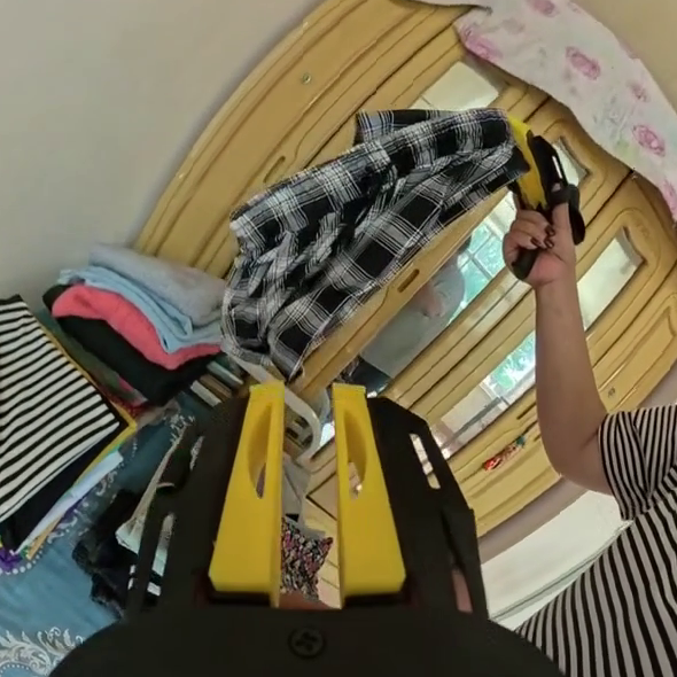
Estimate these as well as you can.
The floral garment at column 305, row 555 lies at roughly 26.8 in from the camera.
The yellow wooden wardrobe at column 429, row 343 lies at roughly 52.8 in from the camera.
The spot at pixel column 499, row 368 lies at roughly 50.3 in from the camera.
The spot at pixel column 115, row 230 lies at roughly 42.6 in from the camera.
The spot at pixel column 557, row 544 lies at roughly 48.3 in from the camera.
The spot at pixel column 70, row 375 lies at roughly 22.1 in from the camera.
